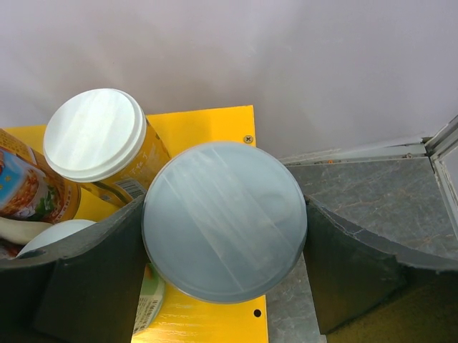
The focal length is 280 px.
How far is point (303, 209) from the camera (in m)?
0.123
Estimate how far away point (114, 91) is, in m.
0.183
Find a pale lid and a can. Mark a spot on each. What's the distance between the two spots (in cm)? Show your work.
Pale lid: pixel (94, 135), depth ≈ 17.1 cm
Can: pixel (36, 194), depth ≈ 18.9 cm
Offset in the image plane ≈ 6.2 cm
Depth offset = 18.9 − 17.1 = 1.8 cm
Total distance = √(offset in the image plane² + depth offset²) = √(6.2² + 1.8²) = 6.5 cm
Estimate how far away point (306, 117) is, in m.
0.475
